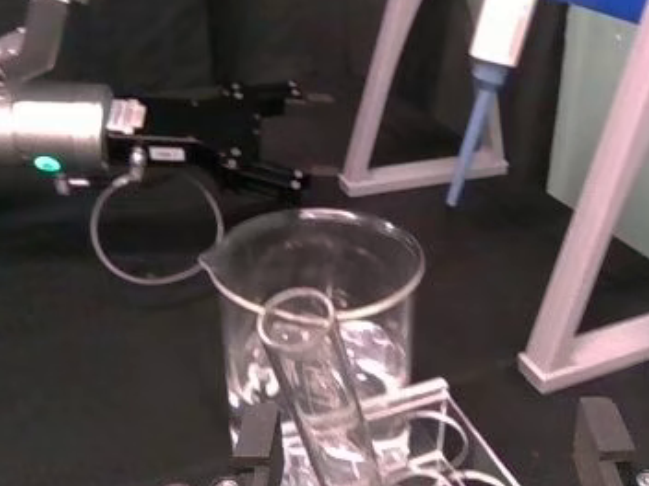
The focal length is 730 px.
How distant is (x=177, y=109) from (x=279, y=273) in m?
0.177

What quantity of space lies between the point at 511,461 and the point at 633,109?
194mm

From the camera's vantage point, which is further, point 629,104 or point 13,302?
point 13,302

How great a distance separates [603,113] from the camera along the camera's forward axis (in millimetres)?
954

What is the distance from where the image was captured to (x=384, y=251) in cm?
35.3

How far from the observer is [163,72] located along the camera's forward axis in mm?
902

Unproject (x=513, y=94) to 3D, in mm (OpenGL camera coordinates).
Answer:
(267, 210, -1000)

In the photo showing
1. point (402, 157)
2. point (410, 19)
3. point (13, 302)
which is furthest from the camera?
point (402, 157)

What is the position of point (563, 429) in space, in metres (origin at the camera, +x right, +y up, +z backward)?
(0.133, -0.104, -0.403)

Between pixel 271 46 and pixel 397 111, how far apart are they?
8.51 inches

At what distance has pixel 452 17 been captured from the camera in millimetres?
964

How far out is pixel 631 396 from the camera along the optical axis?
16.59 inches

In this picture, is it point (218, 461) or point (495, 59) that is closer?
point (218, 461)

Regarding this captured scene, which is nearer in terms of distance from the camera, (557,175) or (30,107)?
(30,107)

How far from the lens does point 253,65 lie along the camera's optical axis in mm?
955

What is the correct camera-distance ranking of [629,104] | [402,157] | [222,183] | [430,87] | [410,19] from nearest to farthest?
[629,104], [222,183], [410,19], [402,157], [430,87]

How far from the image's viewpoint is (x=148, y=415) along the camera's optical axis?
16.28 inches

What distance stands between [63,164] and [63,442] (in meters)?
0.174

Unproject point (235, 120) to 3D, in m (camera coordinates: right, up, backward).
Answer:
(-0.059, 0.082, -0.483)

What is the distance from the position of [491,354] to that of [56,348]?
10.73 inches

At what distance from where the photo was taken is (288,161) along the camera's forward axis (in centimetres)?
71.5

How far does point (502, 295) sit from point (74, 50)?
0.596m

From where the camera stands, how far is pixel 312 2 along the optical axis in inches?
36.56
